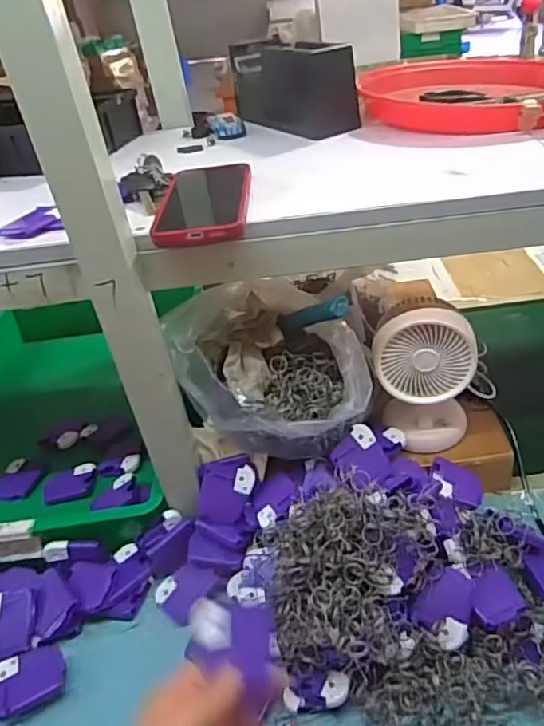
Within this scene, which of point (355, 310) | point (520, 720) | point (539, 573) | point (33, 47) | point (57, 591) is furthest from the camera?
point (355, 310)

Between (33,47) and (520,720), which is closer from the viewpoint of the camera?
(33,47)

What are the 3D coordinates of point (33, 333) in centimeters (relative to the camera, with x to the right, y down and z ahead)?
(-43.0, -5.7, 113.1)

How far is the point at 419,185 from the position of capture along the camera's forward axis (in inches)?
21.34

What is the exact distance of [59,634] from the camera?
633 mm

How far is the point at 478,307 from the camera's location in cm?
104.5

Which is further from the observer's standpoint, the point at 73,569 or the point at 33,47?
the point at 73,569

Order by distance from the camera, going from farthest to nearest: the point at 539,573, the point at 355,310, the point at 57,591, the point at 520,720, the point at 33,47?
the point at 355,310, the point at 57,591, the point at 539,573, the point at 520,720, the point at 33,47

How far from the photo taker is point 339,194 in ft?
1.801

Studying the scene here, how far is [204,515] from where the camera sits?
651 millimetres

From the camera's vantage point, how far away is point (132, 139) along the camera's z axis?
0.807 metres

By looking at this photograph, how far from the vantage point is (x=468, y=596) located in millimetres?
526

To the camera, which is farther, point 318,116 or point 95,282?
point 318,116

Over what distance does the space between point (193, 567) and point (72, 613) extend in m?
0.122

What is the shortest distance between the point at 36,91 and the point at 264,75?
0.417 m

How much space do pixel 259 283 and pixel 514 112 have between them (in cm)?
34.4

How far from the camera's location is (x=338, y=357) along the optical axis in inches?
24.67

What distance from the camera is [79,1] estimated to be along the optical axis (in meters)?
0.805

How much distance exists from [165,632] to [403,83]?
768 mm

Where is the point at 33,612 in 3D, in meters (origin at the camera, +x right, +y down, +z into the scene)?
(-0.237, 0.250, 0.642)

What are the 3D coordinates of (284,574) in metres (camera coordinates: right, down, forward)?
(0.014, 0.189, 0.543)

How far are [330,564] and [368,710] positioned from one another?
126 millimetres

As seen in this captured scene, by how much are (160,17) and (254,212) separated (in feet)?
1.373
